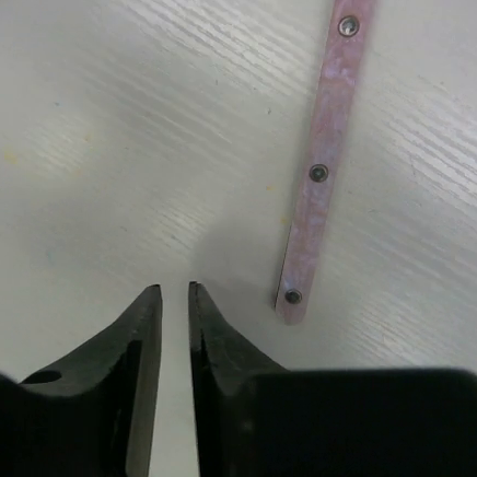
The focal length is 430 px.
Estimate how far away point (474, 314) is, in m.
0.151
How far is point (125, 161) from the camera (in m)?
0.168
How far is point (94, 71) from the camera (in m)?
0.161
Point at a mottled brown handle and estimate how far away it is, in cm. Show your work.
Location: (355, 1)
Edge pixels: (310, 151), (340, 157)
Apparent size = sqrt((340 - 310)^2 + (157 - 151)^2) = 31 px
True size: about 1.0 cm
Distance from the camera = focal length * true size / apparent size = 430 * 1.0 / 31 = 13.9 cm
